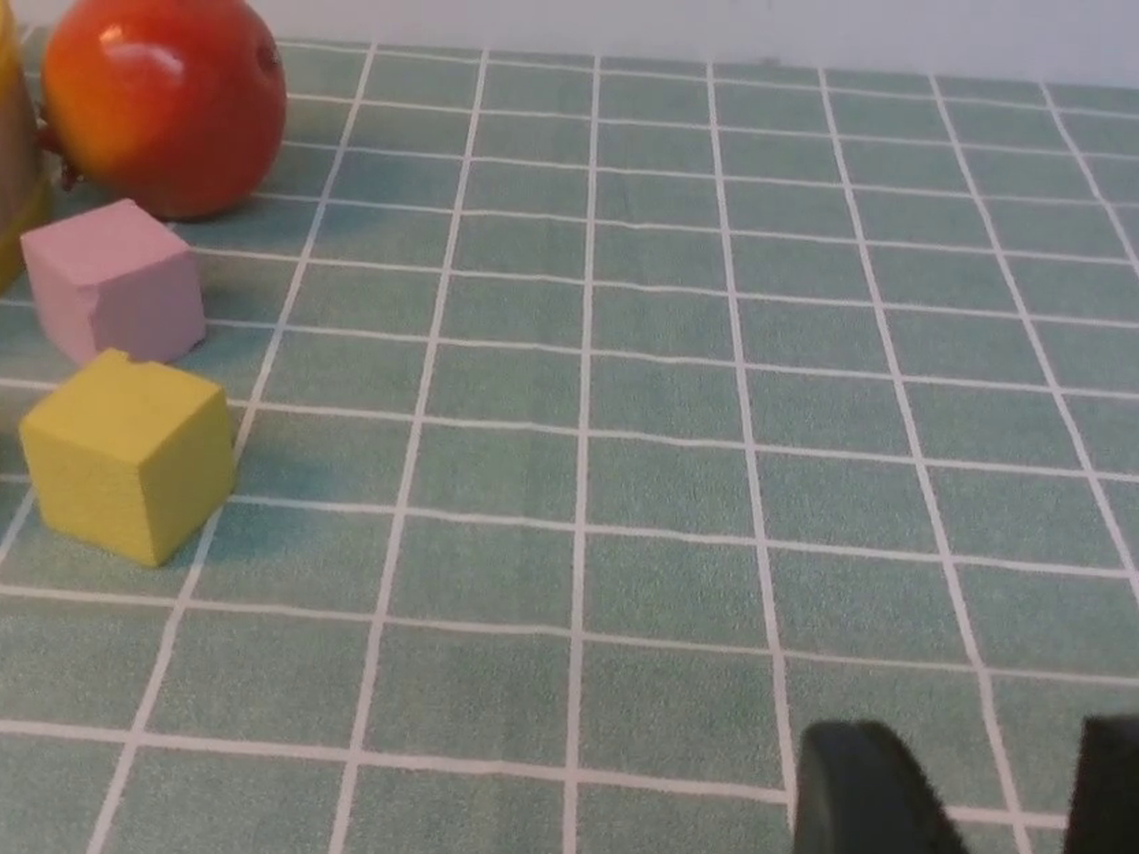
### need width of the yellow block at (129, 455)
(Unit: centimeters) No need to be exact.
It measures about 5 centimeters.

